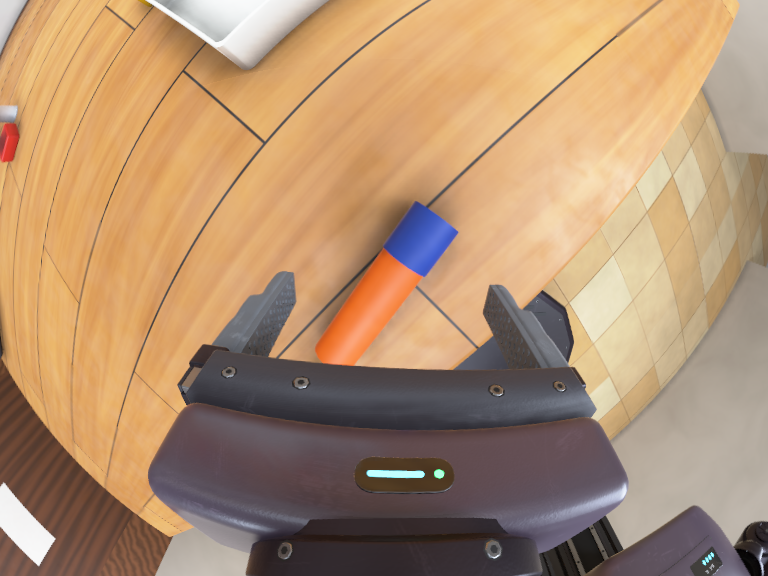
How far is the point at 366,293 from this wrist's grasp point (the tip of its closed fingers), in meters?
0.045

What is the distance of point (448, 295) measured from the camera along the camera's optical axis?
24.0cm

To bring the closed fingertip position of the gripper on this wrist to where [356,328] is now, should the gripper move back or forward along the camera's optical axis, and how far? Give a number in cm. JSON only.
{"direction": "forward", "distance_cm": 4.7}

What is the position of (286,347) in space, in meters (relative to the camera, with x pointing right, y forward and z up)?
(-0.090, 0.256, -0.055)

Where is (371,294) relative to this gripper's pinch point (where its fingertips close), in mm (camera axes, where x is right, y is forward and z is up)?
(-13, 40, -2)

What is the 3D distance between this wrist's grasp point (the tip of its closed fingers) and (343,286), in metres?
0.083

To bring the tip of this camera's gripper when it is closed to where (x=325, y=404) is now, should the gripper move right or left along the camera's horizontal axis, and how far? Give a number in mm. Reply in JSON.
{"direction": "left", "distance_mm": 18}

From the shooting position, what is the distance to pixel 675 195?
2.845 feet

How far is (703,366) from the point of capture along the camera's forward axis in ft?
3.369

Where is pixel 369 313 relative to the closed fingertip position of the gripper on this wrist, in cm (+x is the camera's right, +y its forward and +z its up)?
(-1.5, 4.3, -1.5)

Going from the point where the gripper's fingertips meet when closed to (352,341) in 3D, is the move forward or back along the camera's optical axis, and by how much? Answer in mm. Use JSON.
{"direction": "forward", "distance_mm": 49}

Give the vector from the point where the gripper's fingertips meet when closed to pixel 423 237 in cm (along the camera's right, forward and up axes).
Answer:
(2.2, 2.4, 3.6)

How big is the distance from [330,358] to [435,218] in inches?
5.09

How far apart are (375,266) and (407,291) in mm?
29

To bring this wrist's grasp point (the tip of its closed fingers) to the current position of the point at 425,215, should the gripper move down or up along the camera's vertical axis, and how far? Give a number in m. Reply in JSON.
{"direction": "up", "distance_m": 0.051}

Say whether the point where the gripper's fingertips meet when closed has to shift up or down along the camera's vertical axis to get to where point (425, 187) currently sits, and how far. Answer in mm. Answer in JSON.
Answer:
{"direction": "up", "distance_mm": 80}

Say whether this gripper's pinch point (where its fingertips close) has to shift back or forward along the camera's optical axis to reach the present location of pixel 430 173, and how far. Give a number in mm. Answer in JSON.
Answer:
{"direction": "forward", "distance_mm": 45}

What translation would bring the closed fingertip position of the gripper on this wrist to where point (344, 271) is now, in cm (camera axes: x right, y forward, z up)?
(-3.6, 7.0, 1.6)

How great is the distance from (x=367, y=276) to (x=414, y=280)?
34 millimetres

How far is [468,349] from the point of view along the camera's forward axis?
256mm
